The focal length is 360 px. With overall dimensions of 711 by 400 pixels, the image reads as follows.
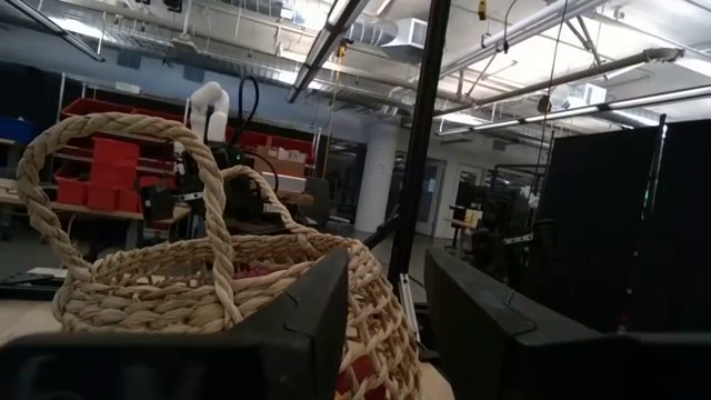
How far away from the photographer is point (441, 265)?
0.091 meters

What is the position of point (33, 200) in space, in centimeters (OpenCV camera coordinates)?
(-20.0, -0.2, 22.0)

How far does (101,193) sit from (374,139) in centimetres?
386.6

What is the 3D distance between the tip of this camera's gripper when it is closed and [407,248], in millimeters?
697

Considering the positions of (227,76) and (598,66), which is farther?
(227,76)

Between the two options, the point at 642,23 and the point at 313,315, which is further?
the point at 642,23

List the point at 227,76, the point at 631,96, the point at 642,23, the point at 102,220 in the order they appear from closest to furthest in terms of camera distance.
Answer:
the point at 102,220
the point at 642,23
the point at 631,96
the point at 227,76

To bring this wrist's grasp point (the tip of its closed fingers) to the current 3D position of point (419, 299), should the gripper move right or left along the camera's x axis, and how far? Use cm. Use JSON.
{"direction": "right", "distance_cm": 12.9}

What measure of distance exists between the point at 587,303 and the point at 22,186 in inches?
107.72

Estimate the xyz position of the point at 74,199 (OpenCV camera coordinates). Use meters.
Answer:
(-1.484, -0.022, 1.864)

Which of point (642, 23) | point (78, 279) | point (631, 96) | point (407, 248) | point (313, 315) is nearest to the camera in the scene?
point (313, 315)

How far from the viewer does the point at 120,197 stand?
192.6 cm

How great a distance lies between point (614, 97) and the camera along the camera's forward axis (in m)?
3.774

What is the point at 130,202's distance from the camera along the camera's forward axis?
1957 millimetres

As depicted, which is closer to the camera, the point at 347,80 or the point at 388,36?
the point at 388,36

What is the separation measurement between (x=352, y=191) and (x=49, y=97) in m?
3.642

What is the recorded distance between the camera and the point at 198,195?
0.602 m

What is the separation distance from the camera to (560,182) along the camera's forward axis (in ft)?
8.752

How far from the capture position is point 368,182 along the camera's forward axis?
528.2cm

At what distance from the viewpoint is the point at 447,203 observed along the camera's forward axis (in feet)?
16.655

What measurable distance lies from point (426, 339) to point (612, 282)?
6.632ft

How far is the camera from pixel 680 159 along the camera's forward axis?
1953mm

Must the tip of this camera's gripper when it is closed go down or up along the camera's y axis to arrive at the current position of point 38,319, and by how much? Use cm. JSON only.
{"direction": "down", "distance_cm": 15.7}

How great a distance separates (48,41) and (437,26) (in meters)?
5.301

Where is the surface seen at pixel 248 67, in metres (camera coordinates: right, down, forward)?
(-1.423, -1.766, 4.636)

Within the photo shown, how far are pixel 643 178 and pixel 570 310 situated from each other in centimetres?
95.0

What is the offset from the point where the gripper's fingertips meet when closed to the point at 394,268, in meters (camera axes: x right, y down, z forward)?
(0.071, 0.124, 0.690)
